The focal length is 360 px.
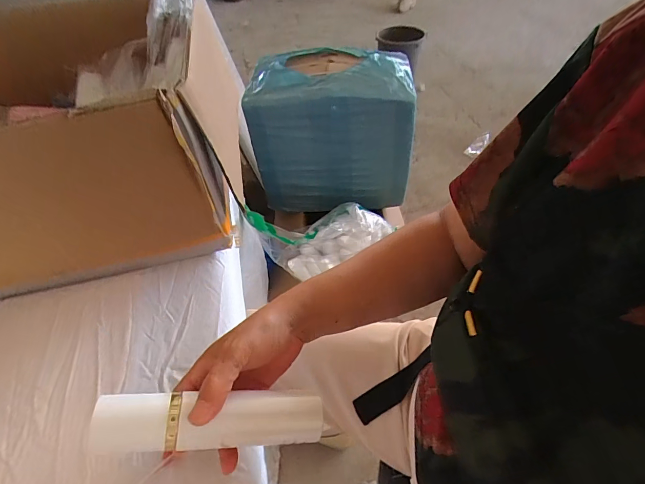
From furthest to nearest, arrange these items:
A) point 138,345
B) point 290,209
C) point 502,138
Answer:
point 290,209
point 138,345
point 502,138

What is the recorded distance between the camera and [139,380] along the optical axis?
367mm

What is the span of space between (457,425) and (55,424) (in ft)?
1.187

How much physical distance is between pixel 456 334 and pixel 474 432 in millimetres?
63

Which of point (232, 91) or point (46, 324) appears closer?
point (46, 324)

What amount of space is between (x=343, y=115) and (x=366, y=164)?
0.170m

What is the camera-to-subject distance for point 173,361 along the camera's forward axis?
1.250 feet

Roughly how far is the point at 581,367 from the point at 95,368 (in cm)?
42.0

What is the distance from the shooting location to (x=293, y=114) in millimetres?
860

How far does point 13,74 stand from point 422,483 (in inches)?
31.61

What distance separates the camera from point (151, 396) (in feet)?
0.911

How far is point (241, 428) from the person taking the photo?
28.2cm

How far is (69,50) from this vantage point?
21.58 inches

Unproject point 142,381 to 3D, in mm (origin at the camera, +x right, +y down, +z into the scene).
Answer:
(-184, 143, 367)

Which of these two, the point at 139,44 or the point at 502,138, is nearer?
the point at 502,138

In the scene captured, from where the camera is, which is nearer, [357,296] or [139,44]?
[357,296]

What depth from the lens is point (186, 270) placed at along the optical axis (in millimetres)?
459

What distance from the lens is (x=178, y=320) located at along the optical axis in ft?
1.357

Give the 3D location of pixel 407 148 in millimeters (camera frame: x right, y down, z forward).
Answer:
(231, -254, 978)

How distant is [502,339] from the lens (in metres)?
0.231

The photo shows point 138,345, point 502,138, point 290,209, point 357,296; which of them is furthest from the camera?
point 290,209

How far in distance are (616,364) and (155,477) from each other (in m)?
0.324

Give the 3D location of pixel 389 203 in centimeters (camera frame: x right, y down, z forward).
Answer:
(20.6, -11.8, 109.4)
